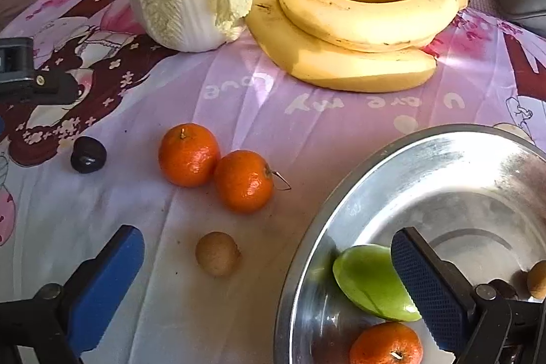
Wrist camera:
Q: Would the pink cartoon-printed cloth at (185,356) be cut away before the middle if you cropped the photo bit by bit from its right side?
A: no
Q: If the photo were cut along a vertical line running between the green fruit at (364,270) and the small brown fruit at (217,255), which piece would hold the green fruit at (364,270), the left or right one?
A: right
